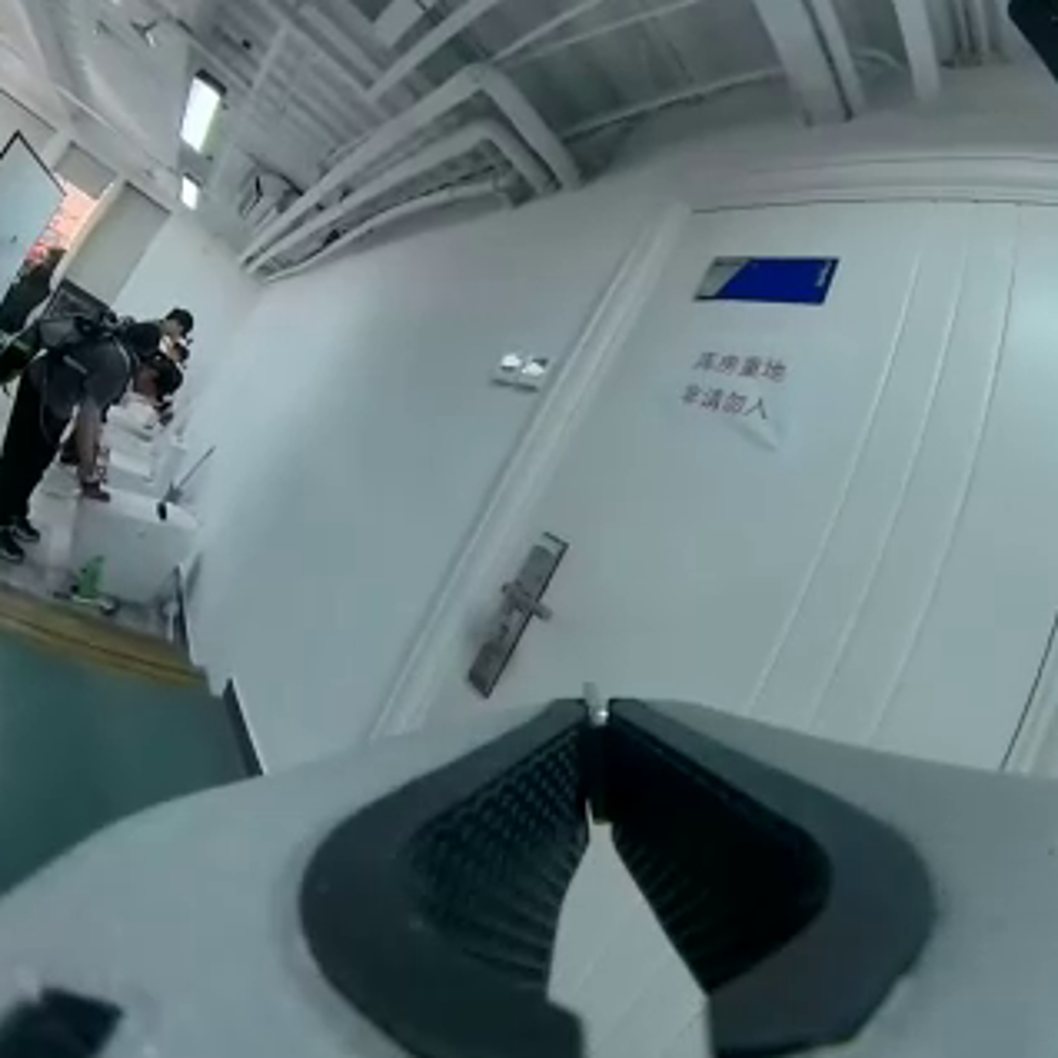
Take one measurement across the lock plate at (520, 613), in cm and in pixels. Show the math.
Physical size ≈ 33.2 cm
Edges: (483, 695), (549, 538)
Apparent size = √((549 − 483)² + (695 − 538)²) = 170 px
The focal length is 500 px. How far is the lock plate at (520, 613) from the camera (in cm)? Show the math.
Distance from the camera = focal length × physical size / apparent size = 500 × 33.2 / 170 = 97.6 cm
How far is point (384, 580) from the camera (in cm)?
125.7
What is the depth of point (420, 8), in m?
1.157
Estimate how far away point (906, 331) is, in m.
0.720
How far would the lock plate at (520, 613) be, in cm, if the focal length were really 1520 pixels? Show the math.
Distance from the camera = focal length × physical size / apparent size = 1520 × 33.2 / 170 = 296.8 cm
